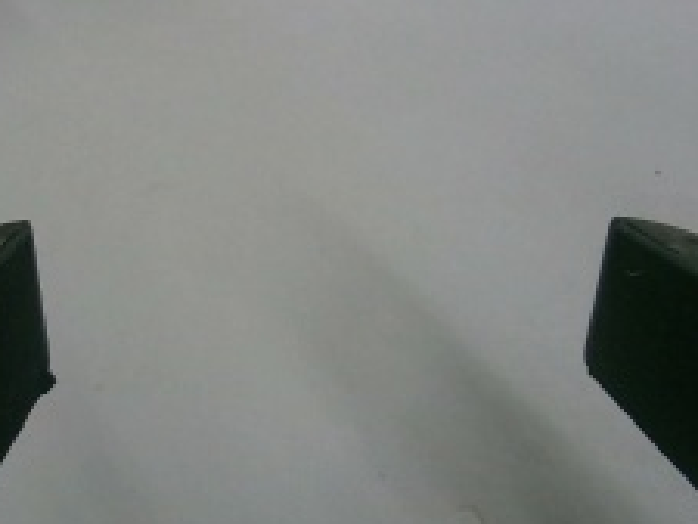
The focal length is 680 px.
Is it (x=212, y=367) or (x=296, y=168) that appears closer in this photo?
(x=212, y=367)

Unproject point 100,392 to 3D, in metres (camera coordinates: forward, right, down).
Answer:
(0.165, -0.063, 0.033)

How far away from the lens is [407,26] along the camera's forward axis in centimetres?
20.3

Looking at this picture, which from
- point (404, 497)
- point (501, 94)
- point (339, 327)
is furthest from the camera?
point (501, 94)

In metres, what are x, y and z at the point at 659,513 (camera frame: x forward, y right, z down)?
(0.128, 0.056, 0.046)

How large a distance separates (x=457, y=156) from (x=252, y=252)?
5.8 centimetres

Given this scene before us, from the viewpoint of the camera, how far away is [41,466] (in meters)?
0.158

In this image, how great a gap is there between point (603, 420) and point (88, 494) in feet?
0.374

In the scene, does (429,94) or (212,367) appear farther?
(429,94)

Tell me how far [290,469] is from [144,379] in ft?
0.149

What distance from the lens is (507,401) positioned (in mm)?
144

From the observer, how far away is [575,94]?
0.178 meters

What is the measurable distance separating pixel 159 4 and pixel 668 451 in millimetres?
216

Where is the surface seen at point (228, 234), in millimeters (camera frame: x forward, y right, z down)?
(180, -33, -8)

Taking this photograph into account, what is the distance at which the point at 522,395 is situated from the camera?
0.144m

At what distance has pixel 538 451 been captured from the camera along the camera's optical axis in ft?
0.452

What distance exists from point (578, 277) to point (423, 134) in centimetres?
5.6

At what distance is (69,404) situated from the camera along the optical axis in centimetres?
16.5

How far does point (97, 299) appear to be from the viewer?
17.9cm

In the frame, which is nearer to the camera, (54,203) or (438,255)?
(438,255)

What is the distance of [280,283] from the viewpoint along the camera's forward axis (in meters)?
0.169

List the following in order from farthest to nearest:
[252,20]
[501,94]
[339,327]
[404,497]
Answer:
1. [252,20]
2. [501,94]
3. [339,327]
4. [404,497]

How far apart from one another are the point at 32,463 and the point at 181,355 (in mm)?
46
